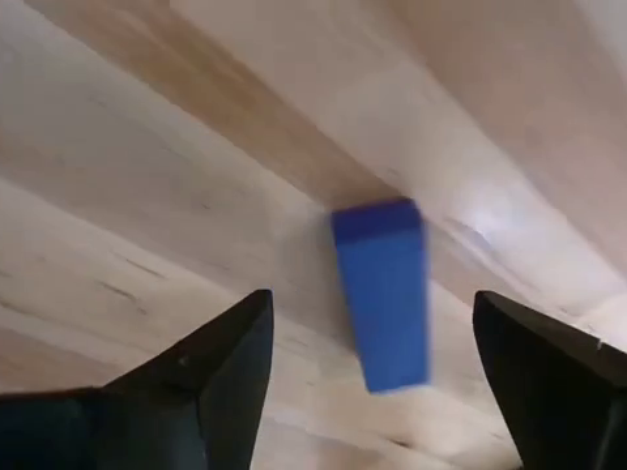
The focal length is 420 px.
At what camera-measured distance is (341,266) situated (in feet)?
0.404

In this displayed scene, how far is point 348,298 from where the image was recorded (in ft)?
0.432

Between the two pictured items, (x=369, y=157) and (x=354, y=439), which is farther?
(x=354, y=439)

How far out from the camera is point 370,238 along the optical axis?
0.117 metres

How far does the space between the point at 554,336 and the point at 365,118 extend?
0.065 m

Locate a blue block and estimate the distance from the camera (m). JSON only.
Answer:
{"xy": [382, 311], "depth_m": 0.135}

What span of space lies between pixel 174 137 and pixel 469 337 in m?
0.129

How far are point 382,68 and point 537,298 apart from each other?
0.106 m

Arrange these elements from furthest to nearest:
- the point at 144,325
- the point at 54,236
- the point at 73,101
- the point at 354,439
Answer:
the point at 354,439
the point at 144,325
the point at 54,236
the point at 73,101

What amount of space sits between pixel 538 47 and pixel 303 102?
0.188 feet

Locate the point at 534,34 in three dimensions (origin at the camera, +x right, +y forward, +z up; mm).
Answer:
(51, 94, 47)

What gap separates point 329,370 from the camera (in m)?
0.169

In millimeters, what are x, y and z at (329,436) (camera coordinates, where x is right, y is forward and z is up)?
(8, 203, -97)

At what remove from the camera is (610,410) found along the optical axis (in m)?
0.059

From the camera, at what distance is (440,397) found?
18.9cm

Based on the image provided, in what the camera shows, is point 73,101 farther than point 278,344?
No

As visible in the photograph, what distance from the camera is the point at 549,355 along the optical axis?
7.3cm

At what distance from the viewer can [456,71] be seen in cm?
9.8
